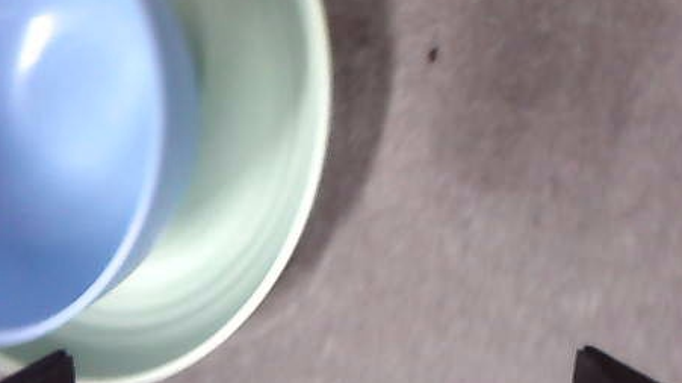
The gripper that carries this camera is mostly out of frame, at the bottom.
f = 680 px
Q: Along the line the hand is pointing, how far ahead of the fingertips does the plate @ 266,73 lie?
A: 12.8 cm
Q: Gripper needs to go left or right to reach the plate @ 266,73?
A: left
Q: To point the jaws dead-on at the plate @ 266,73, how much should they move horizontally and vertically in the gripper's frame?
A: 2.0 cm left; 3.1 cm up
